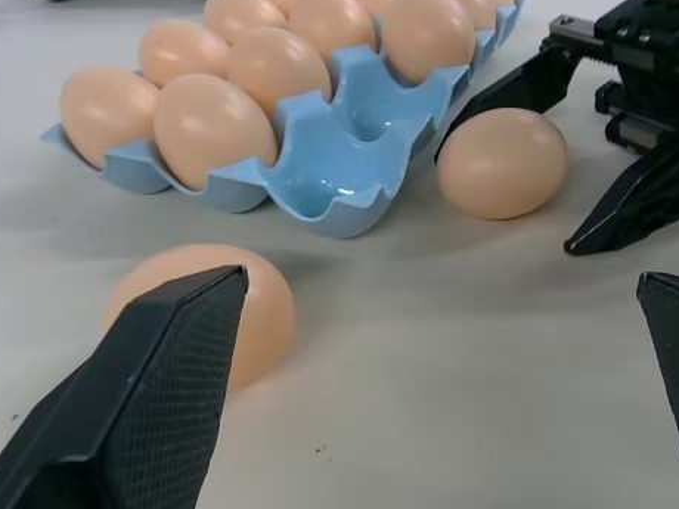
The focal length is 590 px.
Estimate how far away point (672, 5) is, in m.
0.214
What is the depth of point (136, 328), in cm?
7.2
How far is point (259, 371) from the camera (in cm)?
16.3
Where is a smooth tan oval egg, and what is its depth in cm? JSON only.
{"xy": [105, 102], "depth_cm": 23.1}
